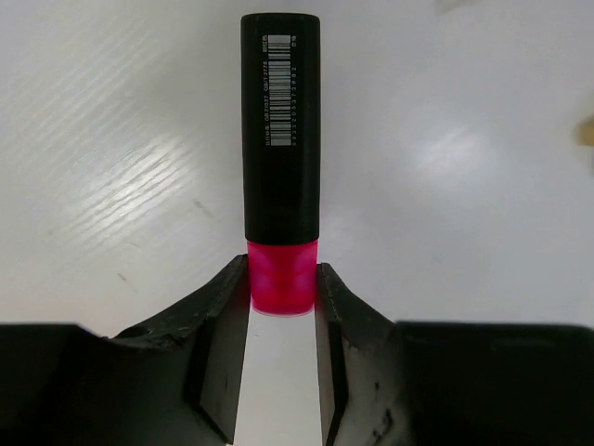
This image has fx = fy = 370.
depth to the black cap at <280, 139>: 5 inches
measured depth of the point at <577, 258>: 11 inches
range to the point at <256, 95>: 5 inches
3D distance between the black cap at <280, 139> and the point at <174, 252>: 5 inches
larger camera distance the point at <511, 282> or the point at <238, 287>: the point at <511, 282>
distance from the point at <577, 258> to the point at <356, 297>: 10 inches
